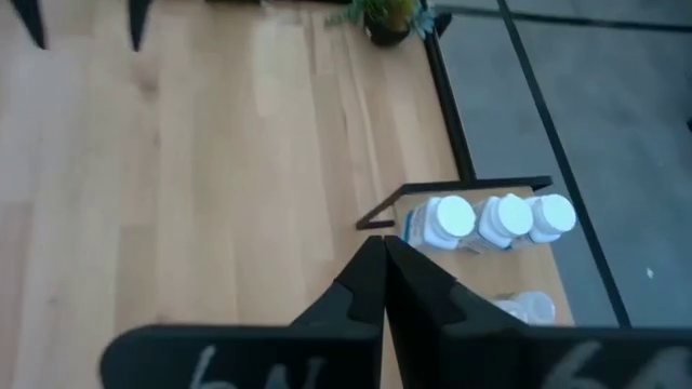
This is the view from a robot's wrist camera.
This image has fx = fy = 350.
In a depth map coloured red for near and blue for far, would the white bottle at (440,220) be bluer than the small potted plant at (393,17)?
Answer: no
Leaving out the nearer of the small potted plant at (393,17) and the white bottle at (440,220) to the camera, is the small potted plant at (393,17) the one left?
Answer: yes
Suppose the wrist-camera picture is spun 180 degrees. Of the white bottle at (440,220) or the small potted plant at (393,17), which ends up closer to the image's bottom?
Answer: the small potted plant
